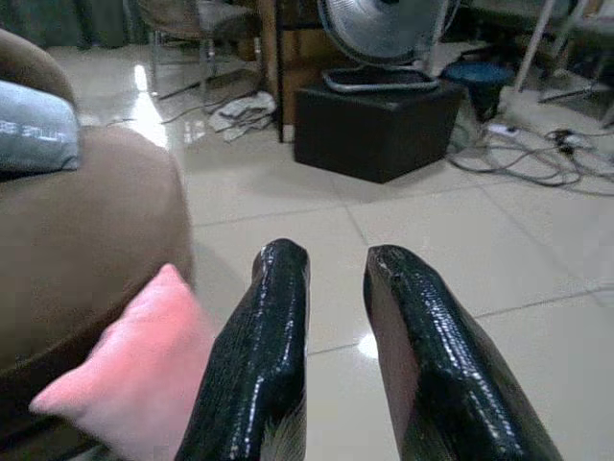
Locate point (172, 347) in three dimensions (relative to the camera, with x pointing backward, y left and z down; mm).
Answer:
(-575, 199, 177)

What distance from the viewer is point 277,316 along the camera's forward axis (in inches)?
2.56

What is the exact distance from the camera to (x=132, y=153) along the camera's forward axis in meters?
0.835

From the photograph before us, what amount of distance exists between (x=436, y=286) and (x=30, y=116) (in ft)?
2.914

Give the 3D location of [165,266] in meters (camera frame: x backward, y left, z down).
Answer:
(-0.649, 0.236, 0.065)

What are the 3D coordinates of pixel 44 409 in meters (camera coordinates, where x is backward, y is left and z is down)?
(-0.461, 0.310, 0.215)

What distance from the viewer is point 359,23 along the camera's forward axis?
1.186 metres

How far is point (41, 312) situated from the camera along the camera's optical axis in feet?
1.746

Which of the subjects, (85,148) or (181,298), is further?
(85,148)

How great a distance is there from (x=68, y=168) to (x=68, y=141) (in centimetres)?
6.4

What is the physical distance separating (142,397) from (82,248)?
0.246 m

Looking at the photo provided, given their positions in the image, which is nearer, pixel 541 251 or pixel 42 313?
pixel 42 313

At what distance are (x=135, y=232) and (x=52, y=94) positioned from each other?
0.517 m

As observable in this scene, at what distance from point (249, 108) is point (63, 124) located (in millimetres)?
919

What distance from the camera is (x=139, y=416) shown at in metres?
0.524

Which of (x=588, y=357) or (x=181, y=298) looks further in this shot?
(x=588, y=357)

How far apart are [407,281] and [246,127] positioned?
5.455 ft

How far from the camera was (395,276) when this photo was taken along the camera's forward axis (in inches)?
2.97

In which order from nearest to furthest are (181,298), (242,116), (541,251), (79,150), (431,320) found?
(431,320), (181,298), (79,150), (541,251), (242,116)

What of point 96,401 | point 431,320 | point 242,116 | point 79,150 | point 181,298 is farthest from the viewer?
point 242,116

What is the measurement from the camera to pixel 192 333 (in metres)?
0.613

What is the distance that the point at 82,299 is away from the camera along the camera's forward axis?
56.1cm

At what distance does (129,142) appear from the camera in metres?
0.867
